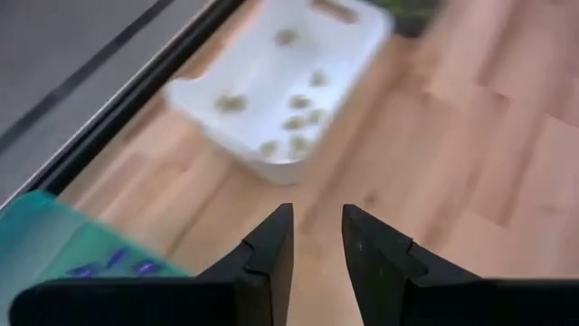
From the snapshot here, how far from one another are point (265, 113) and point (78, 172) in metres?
0.21

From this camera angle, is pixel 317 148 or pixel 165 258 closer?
pixel 165 258

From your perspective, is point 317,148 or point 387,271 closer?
point 387,271

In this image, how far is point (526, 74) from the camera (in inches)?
13.99

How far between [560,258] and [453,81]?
21.4cm

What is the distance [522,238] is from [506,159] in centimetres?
8.4

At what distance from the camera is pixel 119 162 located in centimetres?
31.7

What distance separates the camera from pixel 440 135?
326mm

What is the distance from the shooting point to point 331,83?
13.66 inches

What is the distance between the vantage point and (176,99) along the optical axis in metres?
0.25

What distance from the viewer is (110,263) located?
0.908ft

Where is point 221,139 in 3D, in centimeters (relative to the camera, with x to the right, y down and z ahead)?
(-6.2, -2.2, 25.5)

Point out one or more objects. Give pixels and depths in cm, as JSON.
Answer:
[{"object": "teal plastic bin", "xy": [63, 254], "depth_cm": 28.1}, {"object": "white rectangular plastic bin", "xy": [280, 91], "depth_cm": 34.5}]

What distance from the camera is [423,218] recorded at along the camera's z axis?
0.29m

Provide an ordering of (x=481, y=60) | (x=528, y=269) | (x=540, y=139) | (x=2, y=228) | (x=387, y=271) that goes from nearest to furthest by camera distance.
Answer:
1. (x=387, y=271)
2. (x=2, y=228)
3. (x=528, y=269)
4. (x=540, y=139)
5. (x=481, y=60)

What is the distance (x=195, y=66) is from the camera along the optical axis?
14.25 inches

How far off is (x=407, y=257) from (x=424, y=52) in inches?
14.66

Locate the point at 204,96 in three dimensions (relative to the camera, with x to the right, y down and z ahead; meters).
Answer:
(-0.092, -0.072, 0.304)
